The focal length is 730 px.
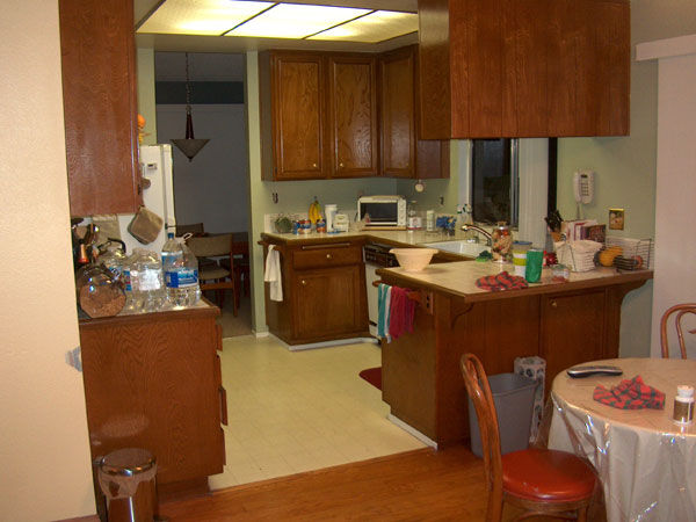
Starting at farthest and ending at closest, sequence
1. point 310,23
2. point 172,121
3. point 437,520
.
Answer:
point 172,121 → point 310,23 → point 437,520

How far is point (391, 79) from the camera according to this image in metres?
6.21

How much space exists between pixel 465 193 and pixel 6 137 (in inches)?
155

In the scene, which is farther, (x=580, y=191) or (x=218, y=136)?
(x=218, y=136)

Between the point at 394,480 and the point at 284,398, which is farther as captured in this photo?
the point at 284,398

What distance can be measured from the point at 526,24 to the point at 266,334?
372cm

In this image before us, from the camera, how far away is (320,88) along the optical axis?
614 cm

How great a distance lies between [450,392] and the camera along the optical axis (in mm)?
3908

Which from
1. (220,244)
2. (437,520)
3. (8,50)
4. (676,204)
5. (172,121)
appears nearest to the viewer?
(8,50)

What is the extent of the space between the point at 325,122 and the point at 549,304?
286 cm

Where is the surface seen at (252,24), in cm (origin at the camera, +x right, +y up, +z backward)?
(-63, 157, -486)

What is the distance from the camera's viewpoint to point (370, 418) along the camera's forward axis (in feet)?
14.6

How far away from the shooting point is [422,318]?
3932 mm

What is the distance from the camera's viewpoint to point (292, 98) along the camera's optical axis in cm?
605

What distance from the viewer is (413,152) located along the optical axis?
19.9 feet

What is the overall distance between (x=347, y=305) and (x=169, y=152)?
2101 millimetres

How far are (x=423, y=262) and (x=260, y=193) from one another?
2625 mm

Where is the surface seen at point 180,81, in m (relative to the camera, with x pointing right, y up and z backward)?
(-2.17, 2.32, -9.48)

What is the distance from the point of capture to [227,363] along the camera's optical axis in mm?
5730

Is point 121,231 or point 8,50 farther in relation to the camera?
point 121,231

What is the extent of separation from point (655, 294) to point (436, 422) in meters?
1.41

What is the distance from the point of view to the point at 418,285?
12.8ft

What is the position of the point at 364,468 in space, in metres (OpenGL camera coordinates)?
(0.09, -1.07, -3.77)
